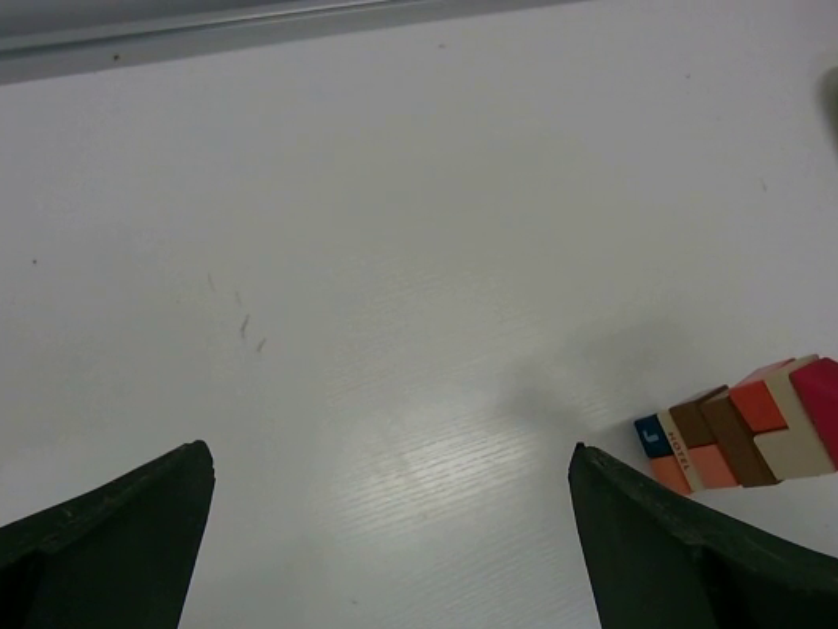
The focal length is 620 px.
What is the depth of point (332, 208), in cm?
46.1
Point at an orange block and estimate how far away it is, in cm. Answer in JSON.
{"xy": [708, 461], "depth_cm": 41.2}
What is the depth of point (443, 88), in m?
0.510
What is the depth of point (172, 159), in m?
0.443
